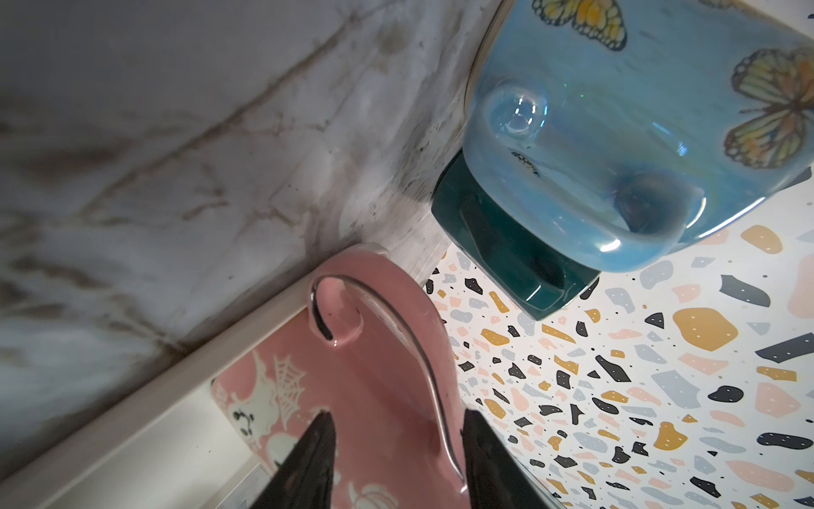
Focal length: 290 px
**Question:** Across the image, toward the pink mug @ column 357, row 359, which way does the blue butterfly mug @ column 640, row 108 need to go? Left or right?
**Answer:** left

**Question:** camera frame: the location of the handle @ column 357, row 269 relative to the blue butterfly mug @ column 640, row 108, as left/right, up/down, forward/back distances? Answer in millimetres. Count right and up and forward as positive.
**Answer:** [-102, -55, -6]

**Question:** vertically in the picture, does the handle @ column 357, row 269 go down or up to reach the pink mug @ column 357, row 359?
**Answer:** down

